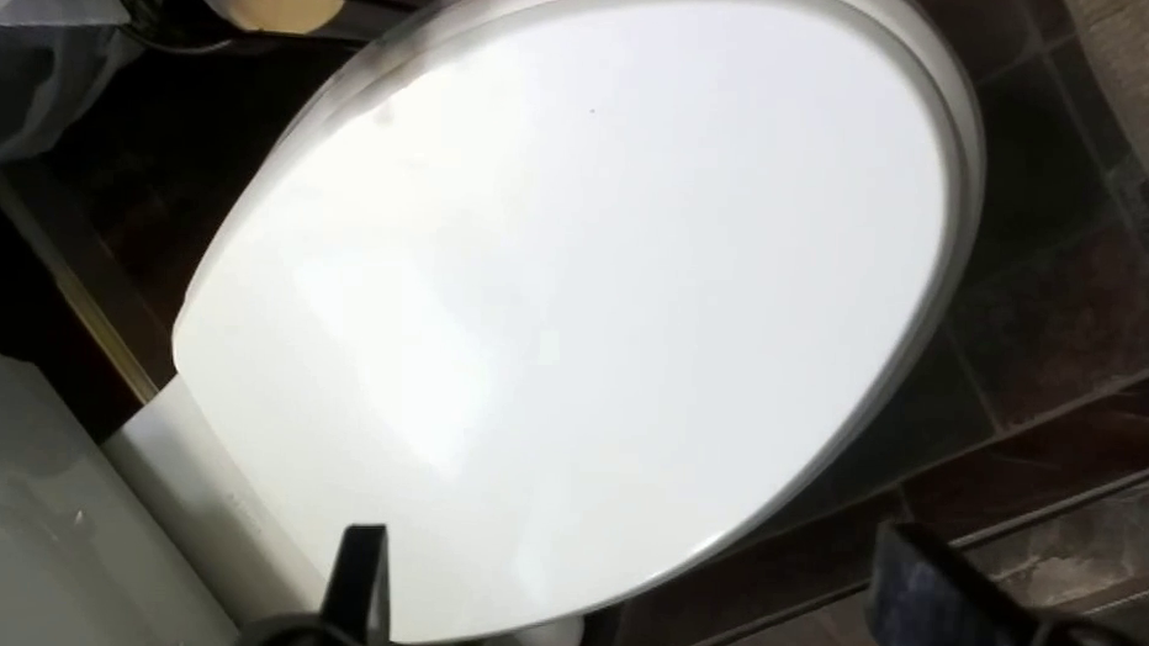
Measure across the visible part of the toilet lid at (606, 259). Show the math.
Physical size ≈ 43.5 cm
Edges: (250, 483), (917, 64)
Size in the image = √((917 − 250)² + (483 − 64)²) = 788 px
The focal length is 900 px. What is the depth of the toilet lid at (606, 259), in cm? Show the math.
Depth = focal length × physical size ÷ size in the image = 900 × 43.5 ÷ 788 = 49.7 cm
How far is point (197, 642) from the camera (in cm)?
67.0
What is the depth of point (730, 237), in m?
0.46
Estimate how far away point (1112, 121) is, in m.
0.71
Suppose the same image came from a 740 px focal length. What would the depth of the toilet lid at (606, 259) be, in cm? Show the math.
Depth = focal length × physical size ÷ size in the image = 740 × 43.5 ÷ 788 = 40.9 cm
